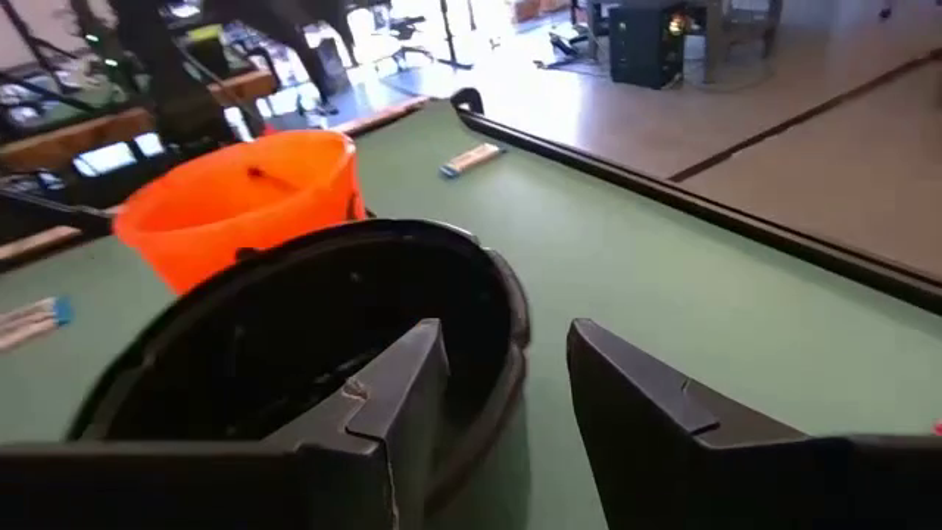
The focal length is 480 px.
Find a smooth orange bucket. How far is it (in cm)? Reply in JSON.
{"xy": [270, 190], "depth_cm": 44.7}
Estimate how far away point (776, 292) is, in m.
0.339
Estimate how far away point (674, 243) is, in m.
0.408
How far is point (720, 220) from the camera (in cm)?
41.2
